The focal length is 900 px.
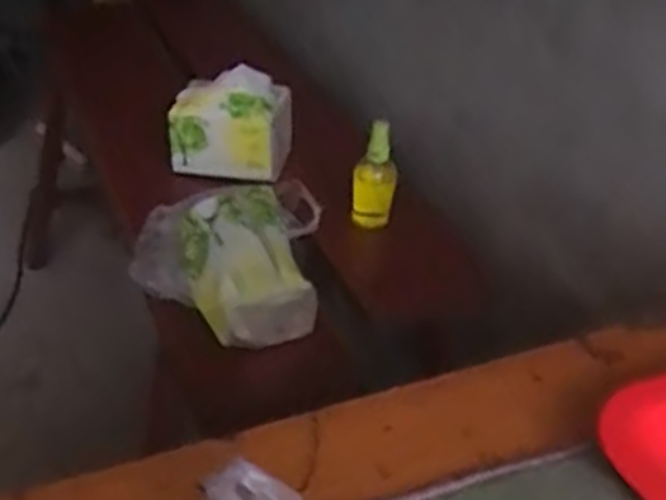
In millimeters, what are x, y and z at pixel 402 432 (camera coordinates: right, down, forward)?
(37, 97, 487)

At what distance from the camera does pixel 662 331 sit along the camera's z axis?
1.909 feet

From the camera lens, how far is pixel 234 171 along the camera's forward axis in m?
1.089

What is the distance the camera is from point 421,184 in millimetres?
1228

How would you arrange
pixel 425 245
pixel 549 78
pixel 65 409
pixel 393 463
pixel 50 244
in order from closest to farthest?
1. pixel 393 463
2. pixel 425 245
3. pixel 549 78
4. pixel 65 409
5. pixel 50 244

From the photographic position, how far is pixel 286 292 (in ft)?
2.618

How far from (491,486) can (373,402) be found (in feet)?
0.272

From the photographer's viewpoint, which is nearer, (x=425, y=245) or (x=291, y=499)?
(x=291, y=499)

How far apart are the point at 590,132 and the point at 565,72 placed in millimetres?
79

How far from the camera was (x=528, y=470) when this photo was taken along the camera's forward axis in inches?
18.07

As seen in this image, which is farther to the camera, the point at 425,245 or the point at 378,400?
the point at 425,245

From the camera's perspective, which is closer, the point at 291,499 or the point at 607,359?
the point at 291,499

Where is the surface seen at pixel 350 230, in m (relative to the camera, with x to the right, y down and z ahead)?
(0.020, -0.022, 1.018)

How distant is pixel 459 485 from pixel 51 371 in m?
1.052

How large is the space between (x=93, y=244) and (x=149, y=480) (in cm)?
133.1

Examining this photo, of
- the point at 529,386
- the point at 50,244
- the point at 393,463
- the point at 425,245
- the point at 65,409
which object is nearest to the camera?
the point at 393,463

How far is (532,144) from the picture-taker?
1.177m

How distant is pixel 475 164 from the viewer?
1.213 metres

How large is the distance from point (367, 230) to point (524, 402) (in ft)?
1.715

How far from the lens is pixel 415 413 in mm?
496

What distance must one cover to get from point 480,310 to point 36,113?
1.248 meters

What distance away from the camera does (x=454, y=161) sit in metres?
1.211

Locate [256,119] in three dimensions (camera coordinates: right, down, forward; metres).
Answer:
(-0.088, -0.150, 1.041)
